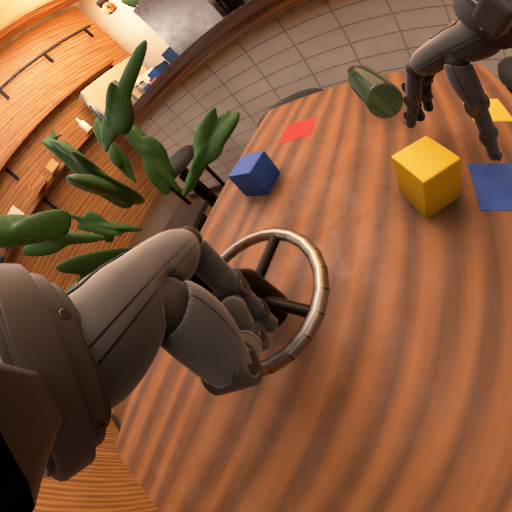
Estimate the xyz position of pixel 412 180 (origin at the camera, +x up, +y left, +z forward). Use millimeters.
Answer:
(72, -149, 186)

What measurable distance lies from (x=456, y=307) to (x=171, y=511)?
0.404 metres

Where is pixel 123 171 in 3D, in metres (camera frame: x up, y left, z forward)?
(0.487, 0.764, 1.173)

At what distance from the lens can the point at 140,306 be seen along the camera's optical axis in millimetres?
65

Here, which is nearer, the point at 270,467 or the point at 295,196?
the point at 270,467

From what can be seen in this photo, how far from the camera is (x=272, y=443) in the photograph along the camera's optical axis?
0.178m

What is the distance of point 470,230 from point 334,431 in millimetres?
225

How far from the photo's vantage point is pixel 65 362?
0.035 metres

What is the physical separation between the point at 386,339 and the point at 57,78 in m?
3.042

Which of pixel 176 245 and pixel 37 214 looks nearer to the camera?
pixel 176 245

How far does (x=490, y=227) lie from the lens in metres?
0.151

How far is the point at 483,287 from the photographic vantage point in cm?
13.8

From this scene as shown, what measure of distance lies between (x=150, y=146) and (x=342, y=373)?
134.0 cm

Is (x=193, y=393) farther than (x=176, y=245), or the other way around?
(x=193, y=393)

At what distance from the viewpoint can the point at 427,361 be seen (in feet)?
0.473

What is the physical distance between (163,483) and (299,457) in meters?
0.212

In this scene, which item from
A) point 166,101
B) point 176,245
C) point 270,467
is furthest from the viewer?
point 166,101

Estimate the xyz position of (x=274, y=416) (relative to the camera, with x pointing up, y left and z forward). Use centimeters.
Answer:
(-15.4, -1.8, 19.4)

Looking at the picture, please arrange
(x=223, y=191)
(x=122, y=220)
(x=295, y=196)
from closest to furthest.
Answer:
(x=295, y=196)
(x=223, y=191)
(x=122, y=220)

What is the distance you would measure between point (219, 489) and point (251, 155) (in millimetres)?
470

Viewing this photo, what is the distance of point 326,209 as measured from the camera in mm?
292

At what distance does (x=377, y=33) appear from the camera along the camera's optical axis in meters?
0.652

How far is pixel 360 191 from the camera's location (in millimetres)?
274
